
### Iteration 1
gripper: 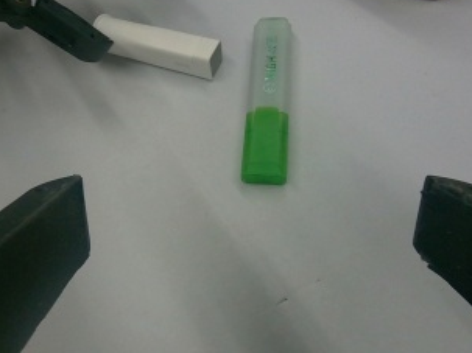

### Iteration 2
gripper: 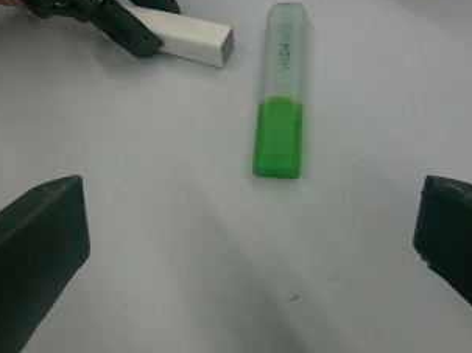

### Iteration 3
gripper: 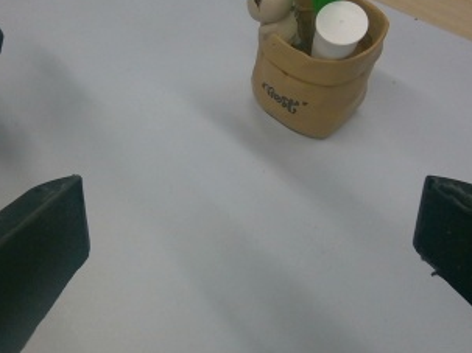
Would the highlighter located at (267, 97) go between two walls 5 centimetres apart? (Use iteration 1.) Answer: Yes
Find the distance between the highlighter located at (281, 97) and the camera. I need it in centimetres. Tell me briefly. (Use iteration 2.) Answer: 18 centimetres.
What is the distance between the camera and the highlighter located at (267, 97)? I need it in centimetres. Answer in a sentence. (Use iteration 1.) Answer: I'd say 19 centimetres.
